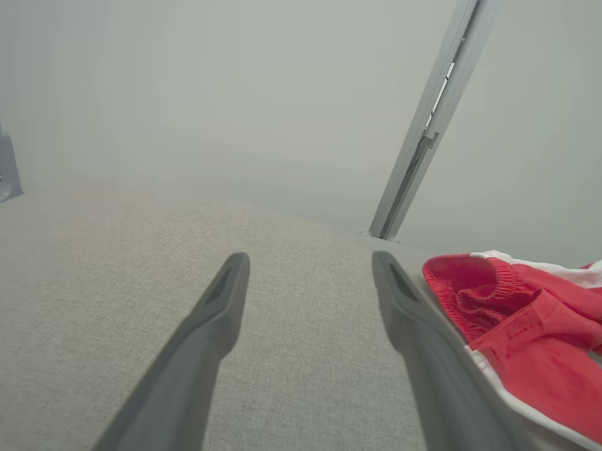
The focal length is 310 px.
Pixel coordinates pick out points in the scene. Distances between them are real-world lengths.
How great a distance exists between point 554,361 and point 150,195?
1.477 ft

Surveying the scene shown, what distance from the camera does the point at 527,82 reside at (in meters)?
0.58

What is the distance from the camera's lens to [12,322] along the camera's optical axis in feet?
0.69

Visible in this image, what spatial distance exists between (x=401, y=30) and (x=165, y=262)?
57.1 centimetres

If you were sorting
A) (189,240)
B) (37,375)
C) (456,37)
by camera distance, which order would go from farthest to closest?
(456,37), (189,240), (37,375)

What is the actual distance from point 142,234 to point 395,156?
526 mm

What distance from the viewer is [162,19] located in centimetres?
59.6

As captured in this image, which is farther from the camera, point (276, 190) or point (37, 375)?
point (276, 190)

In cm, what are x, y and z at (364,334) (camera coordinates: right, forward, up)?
(5.4, 26.4, -9.3)

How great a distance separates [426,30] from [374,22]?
0.10 metres

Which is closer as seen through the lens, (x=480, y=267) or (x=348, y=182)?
(x=480, y=267)

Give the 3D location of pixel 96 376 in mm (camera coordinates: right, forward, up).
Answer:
(-123, 191, -91)

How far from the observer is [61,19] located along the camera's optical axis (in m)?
0.61

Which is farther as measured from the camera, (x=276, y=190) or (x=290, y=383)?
(x=276, y=190)

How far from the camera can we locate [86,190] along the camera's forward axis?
1.266ft

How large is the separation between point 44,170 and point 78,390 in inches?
32.24

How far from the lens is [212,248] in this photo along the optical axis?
33.1 cm

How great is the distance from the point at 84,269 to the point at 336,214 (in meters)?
0.55

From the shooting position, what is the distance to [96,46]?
0.63 meters

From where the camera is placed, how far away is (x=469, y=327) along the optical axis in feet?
0.94

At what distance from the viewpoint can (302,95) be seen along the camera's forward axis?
633 millimetres

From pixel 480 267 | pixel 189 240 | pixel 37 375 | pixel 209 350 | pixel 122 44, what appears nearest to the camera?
pixel 209 350

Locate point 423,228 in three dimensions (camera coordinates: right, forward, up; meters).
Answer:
(0.296, 0.746, -0.010)
